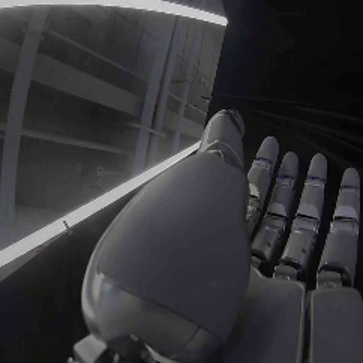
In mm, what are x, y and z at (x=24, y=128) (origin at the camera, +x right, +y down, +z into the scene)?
(-1592, -365, 1695)

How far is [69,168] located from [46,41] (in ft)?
3.868

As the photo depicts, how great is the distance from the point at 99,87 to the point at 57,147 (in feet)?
2.403

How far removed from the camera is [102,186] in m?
2.458

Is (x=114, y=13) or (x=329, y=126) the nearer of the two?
(x=329, y=126)

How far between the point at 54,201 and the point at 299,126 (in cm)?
255.0

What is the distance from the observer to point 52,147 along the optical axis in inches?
80.83

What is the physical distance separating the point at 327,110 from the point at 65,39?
232.8cm

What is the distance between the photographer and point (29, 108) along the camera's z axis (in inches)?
66.01

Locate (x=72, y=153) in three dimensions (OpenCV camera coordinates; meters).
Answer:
(-1.290, -0.227, 2.227)

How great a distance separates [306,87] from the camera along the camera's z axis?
3.440 ft

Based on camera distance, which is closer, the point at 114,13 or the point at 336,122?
the point at 336,122

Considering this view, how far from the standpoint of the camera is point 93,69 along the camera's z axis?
6.639 feet

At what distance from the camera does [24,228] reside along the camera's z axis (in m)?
1.696

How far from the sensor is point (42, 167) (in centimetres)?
202.4

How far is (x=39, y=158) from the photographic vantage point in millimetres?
1971

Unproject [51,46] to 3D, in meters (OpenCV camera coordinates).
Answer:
(-1.331, -1.024, 1.619)

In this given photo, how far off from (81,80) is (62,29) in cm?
48.7

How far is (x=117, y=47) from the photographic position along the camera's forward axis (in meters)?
2.123

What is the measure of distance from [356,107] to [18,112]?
2.491 metres
